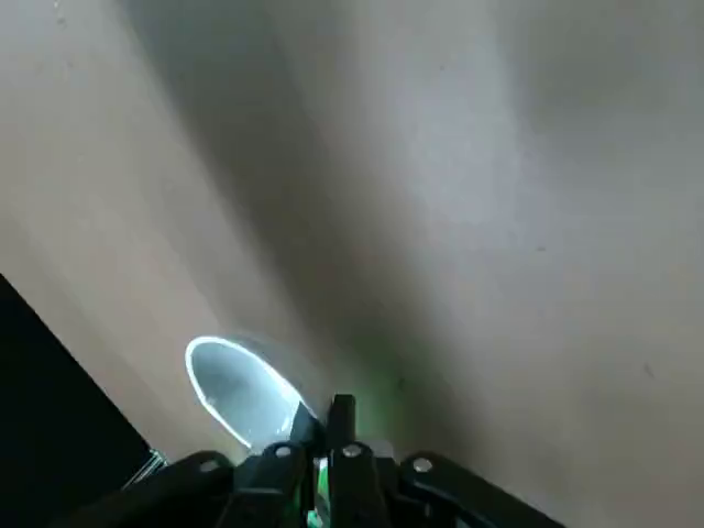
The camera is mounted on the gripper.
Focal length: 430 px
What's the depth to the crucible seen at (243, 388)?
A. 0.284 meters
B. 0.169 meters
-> B.
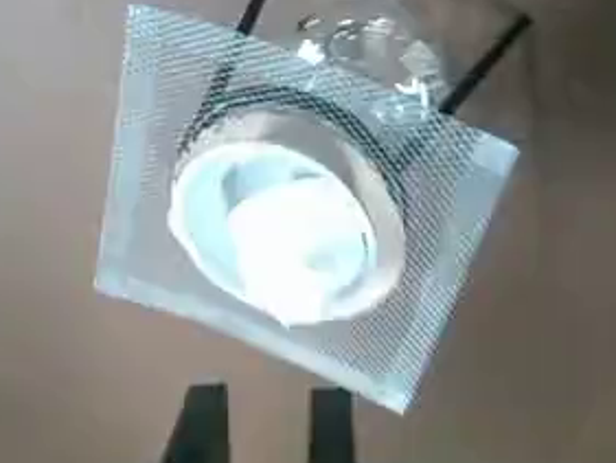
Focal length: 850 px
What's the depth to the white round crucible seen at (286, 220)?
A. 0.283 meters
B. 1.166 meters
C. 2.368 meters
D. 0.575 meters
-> A.
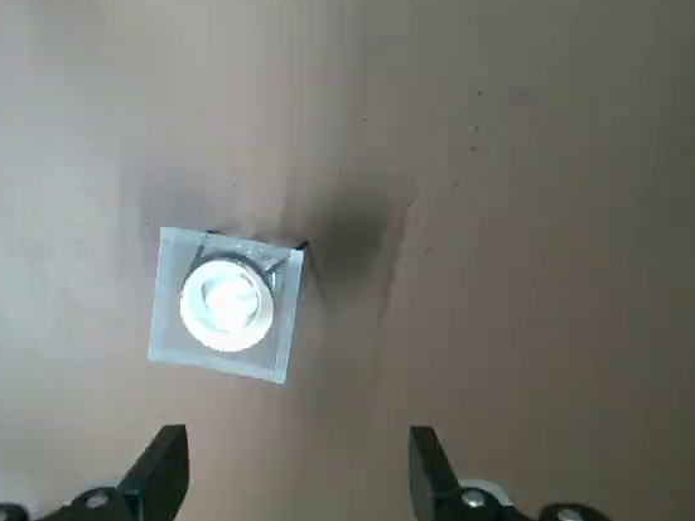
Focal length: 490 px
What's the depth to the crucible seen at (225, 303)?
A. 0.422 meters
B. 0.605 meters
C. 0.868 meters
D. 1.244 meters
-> A.
